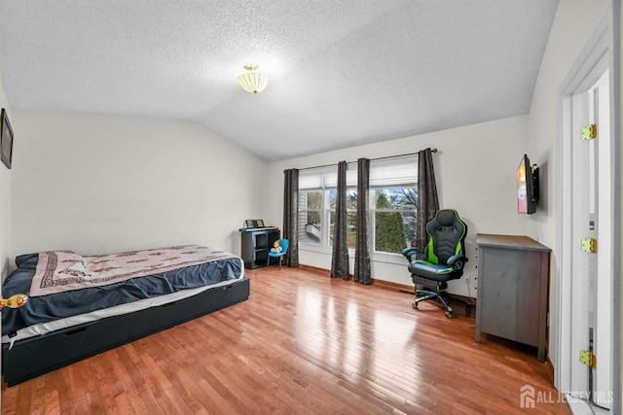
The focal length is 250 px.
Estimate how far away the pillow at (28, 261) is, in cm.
287.5
